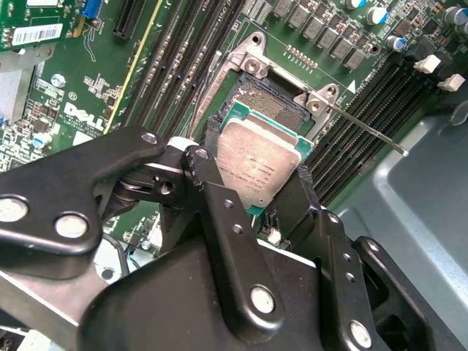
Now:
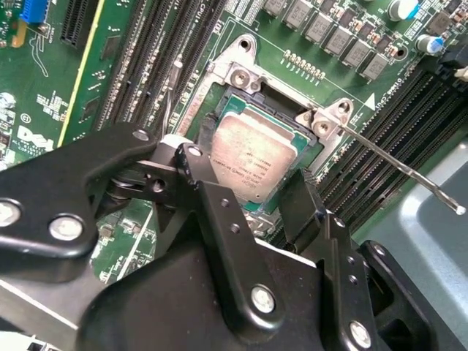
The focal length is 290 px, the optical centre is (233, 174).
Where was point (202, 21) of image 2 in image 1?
[224, 20]
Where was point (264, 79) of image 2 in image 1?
[270, 67]
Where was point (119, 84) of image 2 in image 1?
[154, 69]
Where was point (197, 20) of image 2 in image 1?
[219, 19]
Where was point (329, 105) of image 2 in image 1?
[320, 89]
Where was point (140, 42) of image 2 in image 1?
[174, 35]
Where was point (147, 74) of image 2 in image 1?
[177, 61]
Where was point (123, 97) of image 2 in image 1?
[157, 79]
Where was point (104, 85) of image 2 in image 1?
[144, 69]
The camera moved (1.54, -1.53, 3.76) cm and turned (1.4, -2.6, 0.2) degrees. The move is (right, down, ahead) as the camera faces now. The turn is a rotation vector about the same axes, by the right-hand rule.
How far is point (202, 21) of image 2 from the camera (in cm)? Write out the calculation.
Same point in image 1: (224, 20)
Lens distortion: small
Without the rotation = (224, 20) rotated by (-1.4, 2.6, -0.2) degrees = (237, 29)
Parallax in x = 237 - 202 = 35 px
Pixels from centre = 237 - 233 = 4 px
Depth = (focal length * move right - pixels from centre * move ahead) / parallax = (290 * 1.54 - 4 * 3.76) / 35 = (446.6 - 15.04) / 35 = 431.56 / 35 = 12.3 cm
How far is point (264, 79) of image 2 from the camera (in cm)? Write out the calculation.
Same point in image 1: (270, 67)
Lens distortion: small
Without the rotation = (270, 67) rotated by (-1.4, 2.6, -0.2) degrees = (283, 74)
Parallax in x = 283 - 264 = 19 px
Pixels from centre = 283 - 233 = 50 px
Depth = (focal length * move right - pixels from centre * move ahead) / parallax = (290 * 1.54 - 50 * 3.76) / 19 = (446.6 - 188) / 19 = 258.6 / 19 = 13.6 cm
